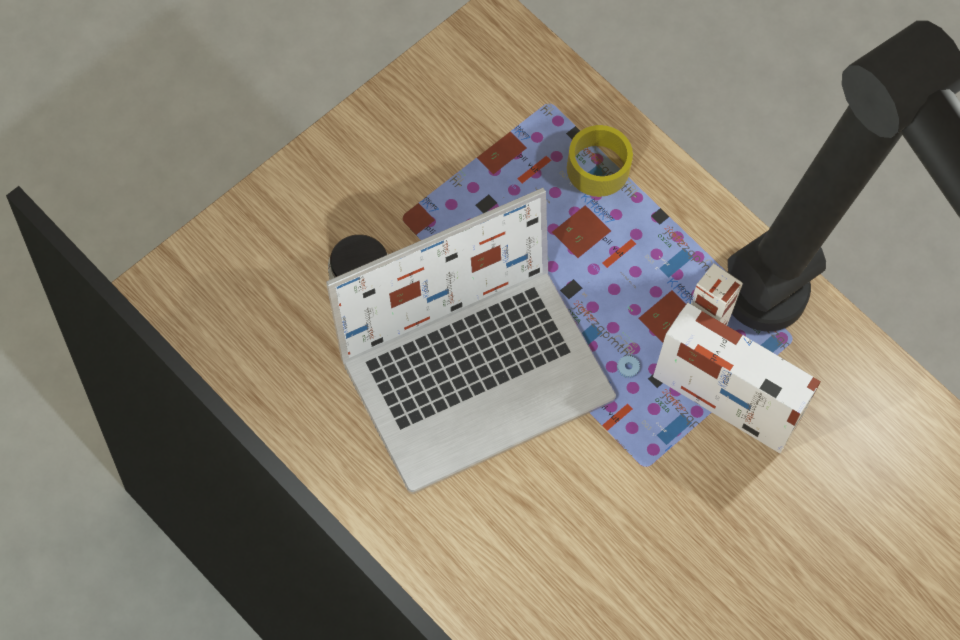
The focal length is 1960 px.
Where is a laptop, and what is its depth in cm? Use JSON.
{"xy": [465, 344], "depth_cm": 272.2}
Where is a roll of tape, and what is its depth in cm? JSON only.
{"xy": [607, 141], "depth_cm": 285.3}
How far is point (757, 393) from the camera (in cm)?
257.2
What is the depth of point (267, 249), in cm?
278.5
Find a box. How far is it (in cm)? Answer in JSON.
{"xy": [734, 377], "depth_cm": 257.3}
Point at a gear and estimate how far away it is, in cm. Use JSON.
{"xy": [631, 362], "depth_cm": 272.4}
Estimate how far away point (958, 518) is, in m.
2.657
